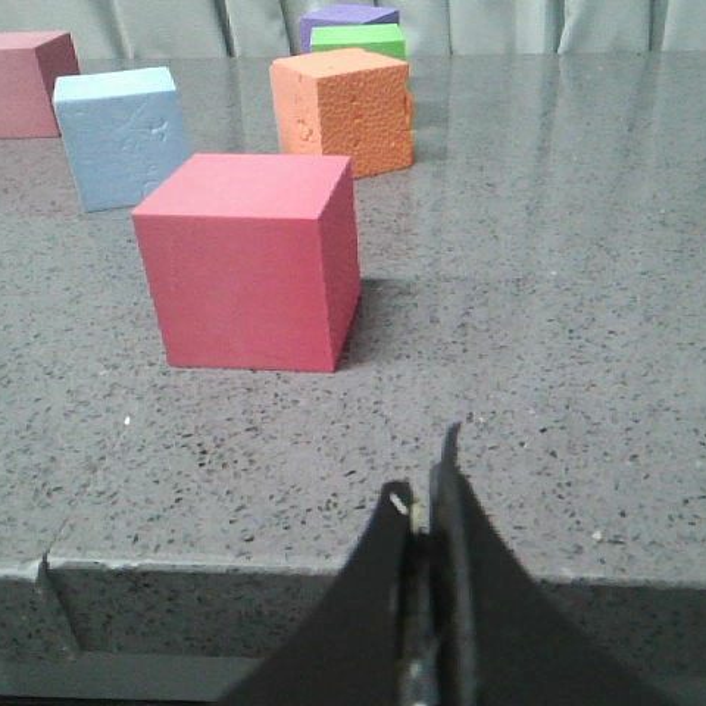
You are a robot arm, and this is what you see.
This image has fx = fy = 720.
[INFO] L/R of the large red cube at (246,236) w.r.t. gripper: left
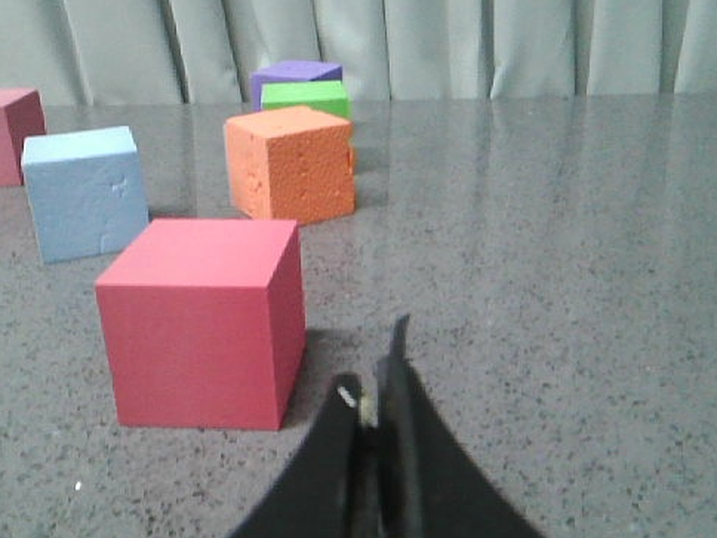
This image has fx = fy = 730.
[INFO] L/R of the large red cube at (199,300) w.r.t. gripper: left
